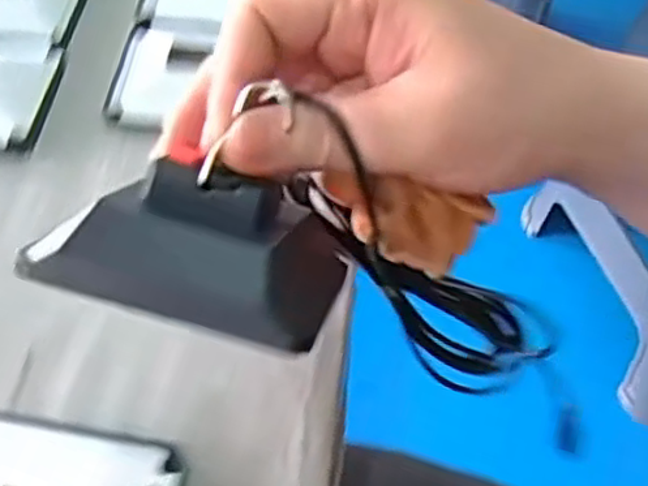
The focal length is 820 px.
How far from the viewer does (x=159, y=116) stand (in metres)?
0.37

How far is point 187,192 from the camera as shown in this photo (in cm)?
21.2

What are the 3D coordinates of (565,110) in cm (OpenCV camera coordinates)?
(6.6, -3.6, 21.9)

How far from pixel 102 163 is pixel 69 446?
131 mm

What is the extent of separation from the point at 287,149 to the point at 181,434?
5.04 inches

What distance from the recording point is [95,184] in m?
0.36

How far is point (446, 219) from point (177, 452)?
5.13 inches

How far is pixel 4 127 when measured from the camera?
36.7 centimetres

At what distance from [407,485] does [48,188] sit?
0.891 feet

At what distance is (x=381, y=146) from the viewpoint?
0.21 m

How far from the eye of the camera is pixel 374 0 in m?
0.21

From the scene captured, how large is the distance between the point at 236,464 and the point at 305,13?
0.16 metres

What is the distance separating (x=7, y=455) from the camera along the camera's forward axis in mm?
289

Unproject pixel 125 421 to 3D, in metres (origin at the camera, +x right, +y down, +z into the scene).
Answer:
(-0.069, 0.062, 0.295)

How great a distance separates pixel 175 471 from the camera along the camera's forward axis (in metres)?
0.29

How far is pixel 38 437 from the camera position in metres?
0.29

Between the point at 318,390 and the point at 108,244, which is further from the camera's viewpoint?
the point at 318,390

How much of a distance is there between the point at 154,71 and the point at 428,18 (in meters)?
0.20

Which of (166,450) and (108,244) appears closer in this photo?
(108,244)

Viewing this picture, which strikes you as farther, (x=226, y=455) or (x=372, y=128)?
(x=226, y=455)

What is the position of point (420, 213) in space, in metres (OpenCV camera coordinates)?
(0.028, -0.009, 0.236)
